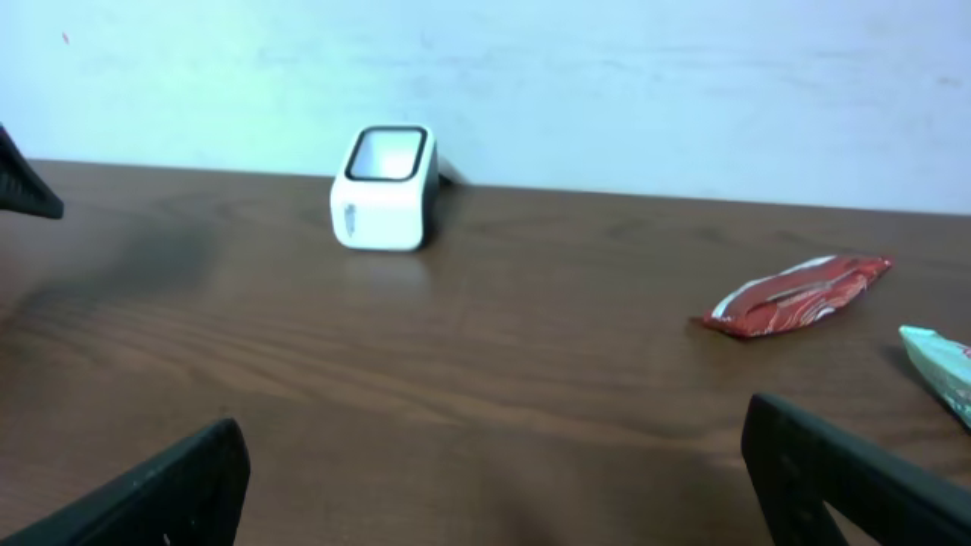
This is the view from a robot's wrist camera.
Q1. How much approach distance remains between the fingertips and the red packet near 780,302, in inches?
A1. 9 in

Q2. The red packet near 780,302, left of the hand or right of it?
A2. right

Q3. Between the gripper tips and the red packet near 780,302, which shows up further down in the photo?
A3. the gripper tips

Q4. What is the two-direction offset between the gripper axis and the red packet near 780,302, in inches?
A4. 8 in right, 4 in down

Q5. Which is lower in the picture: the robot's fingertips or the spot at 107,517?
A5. the spot at 107,517

